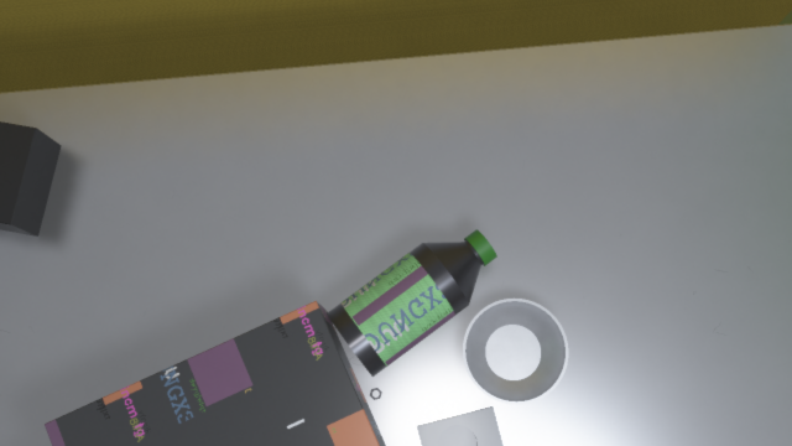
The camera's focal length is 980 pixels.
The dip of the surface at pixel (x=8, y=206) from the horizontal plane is 1°.
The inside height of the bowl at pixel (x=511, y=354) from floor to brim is 2.2 centimetres.
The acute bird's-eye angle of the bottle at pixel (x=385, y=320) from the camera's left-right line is 37°.
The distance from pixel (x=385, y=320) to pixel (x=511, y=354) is 12.8 centimetres.
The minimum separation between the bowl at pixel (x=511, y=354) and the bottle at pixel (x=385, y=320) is 1.1 centimetres.
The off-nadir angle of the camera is 11°.
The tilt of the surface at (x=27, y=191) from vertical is 0°.
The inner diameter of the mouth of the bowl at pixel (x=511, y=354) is 8.5 centimetres.
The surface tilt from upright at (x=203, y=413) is 90°.
